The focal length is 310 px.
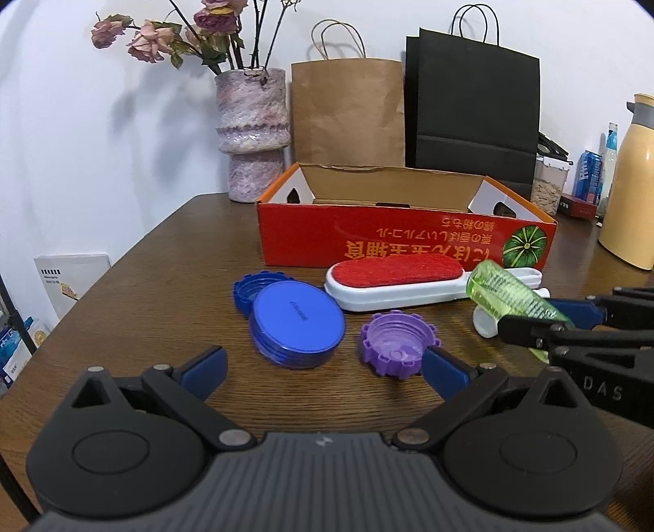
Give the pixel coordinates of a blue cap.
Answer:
[249, 288]

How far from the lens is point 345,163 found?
53.1cm

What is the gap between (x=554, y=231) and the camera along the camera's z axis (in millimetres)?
270

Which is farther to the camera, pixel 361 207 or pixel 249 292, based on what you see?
pixel 361 207

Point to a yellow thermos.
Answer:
(631, 184)

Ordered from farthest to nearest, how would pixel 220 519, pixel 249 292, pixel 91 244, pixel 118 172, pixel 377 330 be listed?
1. pixel 91 244
2. pixel 118 172
3. pixel 249 292
4. pixel 377 330
5. pixel 220 519

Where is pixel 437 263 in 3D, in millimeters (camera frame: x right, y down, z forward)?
(104, -9, 271)

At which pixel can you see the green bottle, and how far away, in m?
(507, 296), 0.173 m

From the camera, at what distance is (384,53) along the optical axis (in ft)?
1.577

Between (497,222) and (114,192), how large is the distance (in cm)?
81.6

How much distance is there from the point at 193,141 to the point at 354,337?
57.2 centimetres

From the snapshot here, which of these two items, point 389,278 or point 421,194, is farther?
point 421,194

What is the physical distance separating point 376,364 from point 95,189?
0.825 metres

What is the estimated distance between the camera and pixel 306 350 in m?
0.184

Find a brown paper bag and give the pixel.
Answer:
(347, 110)

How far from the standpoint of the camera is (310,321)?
20.4 centimetres

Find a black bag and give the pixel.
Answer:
(470, 114)

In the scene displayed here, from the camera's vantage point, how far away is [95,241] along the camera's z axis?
2.287ft

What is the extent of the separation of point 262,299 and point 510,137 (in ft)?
1.729

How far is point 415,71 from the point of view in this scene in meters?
0.437

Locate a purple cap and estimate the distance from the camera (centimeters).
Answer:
(396, 343), 19.5 centimeters

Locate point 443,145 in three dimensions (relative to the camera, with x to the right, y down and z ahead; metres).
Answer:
(0.204, -0.220, 0.467)

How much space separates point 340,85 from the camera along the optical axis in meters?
0.474
